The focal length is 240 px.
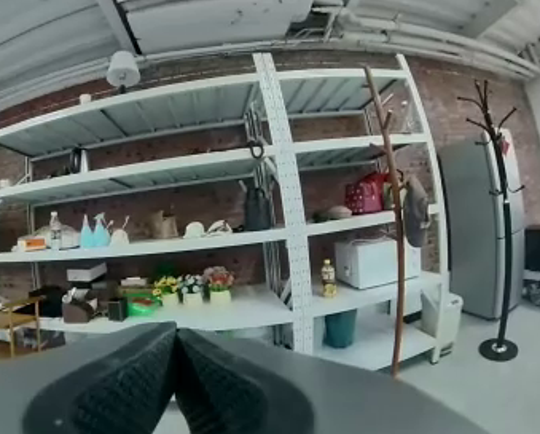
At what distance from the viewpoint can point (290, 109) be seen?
1.82 m

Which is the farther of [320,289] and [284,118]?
[320,289]

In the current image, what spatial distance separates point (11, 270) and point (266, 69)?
265.0 cm

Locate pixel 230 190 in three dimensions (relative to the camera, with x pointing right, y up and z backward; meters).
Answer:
(-0.295, 0.201, -1.828)

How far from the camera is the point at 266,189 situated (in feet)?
5.94

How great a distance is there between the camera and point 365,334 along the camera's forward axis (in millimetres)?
1743

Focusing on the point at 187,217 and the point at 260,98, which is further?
the point at 187,217

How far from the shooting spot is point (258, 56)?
1.24 metres

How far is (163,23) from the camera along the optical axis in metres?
1.31

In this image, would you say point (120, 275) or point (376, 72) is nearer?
point (376, 72)

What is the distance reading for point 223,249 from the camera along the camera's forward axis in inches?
71.57

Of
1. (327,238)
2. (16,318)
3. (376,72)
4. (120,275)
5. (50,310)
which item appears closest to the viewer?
(16,318)

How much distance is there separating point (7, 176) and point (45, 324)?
1614 millimetres

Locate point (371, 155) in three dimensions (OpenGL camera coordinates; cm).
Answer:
(79.8, 45.5, -190.4)

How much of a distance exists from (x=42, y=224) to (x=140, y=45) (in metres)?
1.75

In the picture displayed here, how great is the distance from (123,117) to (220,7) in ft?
3.41

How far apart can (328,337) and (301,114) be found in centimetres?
163.0

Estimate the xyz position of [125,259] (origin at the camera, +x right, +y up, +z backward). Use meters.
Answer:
(-1.106, -0.349, -1.632)

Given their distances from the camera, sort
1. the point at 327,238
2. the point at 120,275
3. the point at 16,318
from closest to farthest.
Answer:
the point at 16,318 → the point at 120,275 → the point at 327,238

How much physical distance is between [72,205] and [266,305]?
169.2 centimetres

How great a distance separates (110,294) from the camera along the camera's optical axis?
4.181 ft

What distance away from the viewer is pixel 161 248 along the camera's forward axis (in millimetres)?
1097

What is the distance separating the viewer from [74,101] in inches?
59.96
